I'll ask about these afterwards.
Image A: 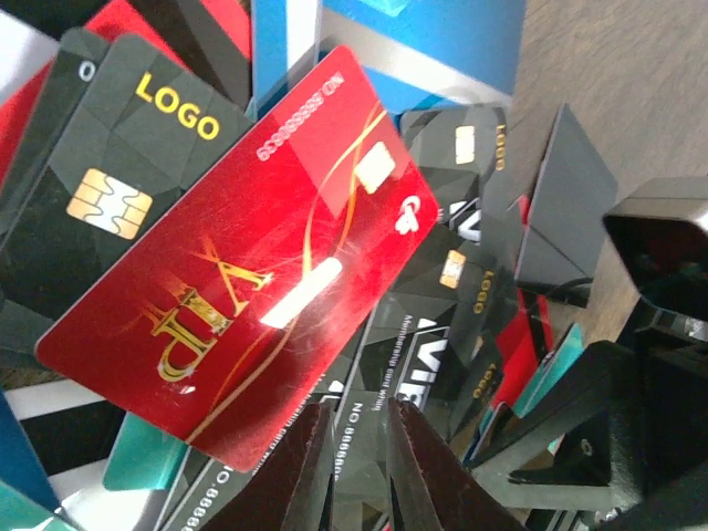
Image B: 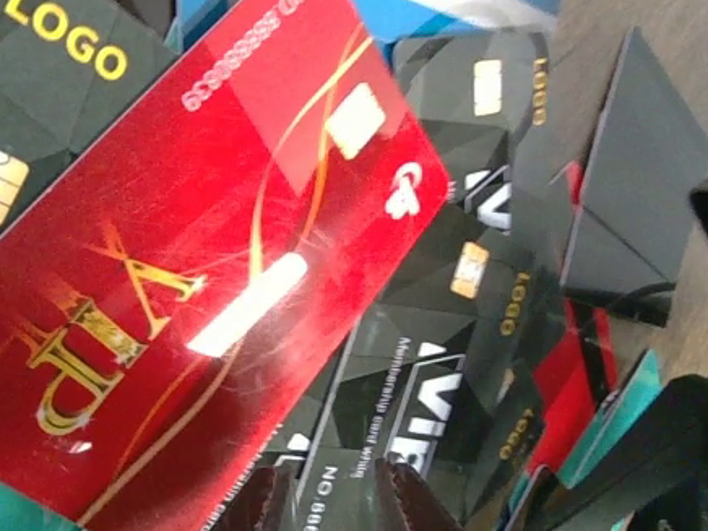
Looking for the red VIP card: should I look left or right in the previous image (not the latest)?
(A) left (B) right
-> A
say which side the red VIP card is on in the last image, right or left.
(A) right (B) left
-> B
